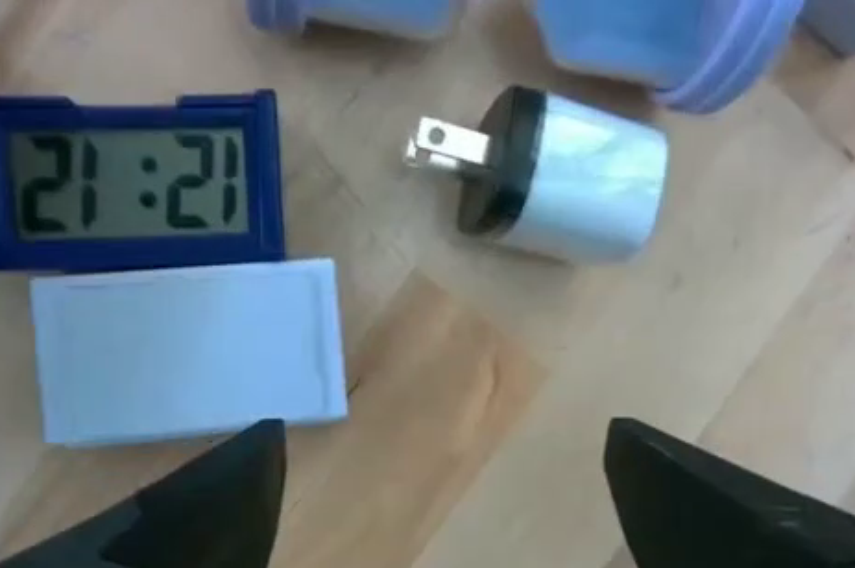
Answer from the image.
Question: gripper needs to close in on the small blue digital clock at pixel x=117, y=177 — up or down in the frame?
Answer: Up.

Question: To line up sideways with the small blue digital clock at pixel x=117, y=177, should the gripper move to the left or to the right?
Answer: Left.

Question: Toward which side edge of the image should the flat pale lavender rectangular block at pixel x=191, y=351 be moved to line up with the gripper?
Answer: Right.

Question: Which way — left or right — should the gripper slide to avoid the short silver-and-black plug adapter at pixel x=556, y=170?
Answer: Left.

